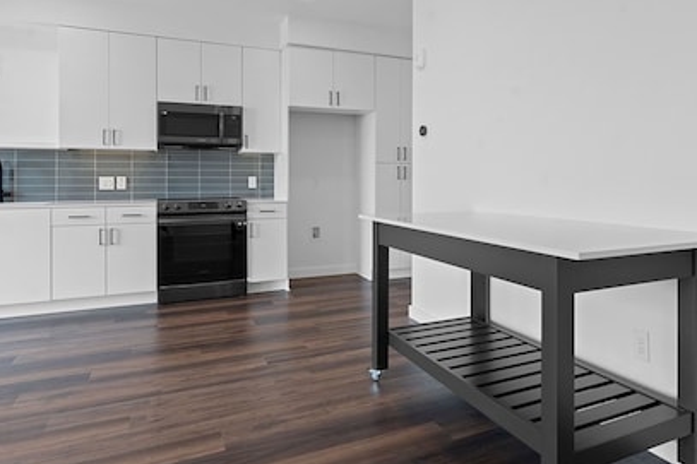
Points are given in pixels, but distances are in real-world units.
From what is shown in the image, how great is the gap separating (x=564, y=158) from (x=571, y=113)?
205 mm

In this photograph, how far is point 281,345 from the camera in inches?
142

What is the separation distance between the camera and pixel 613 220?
6.91 ft

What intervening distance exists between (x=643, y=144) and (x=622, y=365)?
901 mm

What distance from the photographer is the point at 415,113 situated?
12.5ft

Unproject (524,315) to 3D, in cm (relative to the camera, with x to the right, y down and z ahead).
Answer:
(92, 43, 273)

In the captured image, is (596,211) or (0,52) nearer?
(596,211)

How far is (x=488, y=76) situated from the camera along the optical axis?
2943 mm

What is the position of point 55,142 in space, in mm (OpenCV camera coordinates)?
(-2428, -766, 4928)

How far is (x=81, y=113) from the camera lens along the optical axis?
480 centimetres

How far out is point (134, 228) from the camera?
15.8ft

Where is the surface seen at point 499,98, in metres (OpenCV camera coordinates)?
(0.83, -0.74, 2.86)

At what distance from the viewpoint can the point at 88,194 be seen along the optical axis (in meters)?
5.15

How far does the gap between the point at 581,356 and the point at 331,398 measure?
1197 mm

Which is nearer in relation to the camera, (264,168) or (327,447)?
(327,447)

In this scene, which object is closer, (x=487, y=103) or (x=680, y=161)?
(x=680, y=161)

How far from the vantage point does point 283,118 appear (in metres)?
5.30

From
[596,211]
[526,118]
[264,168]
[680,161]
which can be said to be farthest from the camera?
[264,168]

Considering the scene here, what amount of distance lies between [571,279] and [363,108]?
13.5 feet

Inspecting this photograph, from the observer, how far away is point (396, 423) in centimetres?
240

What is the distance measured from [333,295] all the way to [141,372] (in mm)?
2050

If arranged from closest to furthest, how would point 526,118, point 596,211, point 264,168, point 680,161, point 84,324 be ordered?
point 680,161 < point 596,211 < point 526,118 < point 84,324 < point 264,168

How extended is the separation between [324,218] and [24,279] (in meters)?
2.66
